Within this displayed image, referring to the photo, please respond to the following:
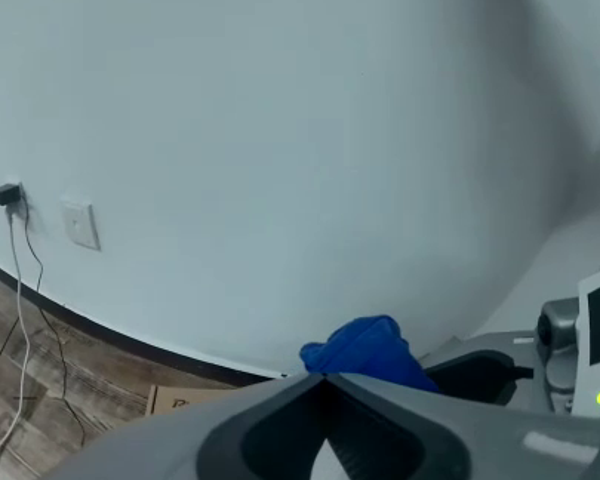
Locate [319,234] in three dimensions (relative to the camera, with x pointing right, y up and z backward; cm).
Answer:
(2.7, 0.8, -31.7)

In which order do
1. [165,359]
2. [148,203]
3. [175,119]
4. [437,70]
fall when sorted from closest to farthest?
[437,70] → [175,119] → [148,203] → [165,359]

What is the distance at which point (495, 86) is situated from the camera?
0.199 metres

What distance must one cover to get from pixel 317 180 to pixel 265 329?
0.960ft

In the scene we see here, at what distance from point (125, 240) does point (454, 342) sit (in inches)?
23.18

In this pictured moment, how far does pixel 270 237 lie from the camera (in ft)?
1.066

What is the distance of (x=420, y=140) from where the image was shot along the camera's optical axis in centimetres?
24.8

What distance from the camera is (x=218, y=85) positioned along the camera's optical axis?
24.3 centimetres

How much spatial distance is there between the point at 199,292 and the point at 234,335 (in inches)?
4.68

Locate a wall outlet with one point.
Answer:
[80,224]

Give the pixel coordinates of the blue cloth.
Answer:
(365,354)

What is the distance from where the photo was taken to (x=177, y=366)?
48.7cm

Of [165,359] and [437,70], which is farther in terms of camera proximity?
[165,359]

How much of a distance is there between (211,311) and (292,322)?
0.510 feet

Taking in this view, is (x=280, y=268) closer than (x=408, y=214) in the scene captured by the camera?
No

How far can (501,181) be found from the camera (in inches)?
9.85

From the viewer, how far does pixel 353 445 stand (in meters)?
0.071

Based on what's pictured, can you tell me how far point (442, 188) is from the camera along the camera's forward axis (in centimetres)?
27.0

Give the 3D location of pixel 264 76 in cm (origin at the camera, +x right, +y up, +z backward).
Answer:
(-4.5, 19.3, -23.6)
